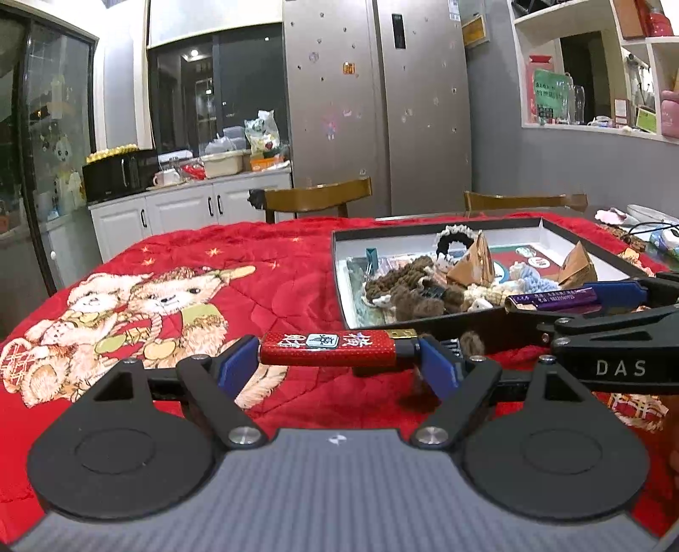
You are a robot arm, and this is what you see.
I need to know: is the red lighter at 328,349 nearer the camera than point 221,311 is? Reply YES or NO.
YES

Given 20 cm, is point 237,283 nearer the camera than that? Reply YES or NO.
NO

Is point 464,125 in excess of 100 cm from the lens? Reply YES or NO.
YES

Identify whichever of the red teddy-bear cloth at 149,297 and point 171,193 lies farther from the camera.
point 171,193

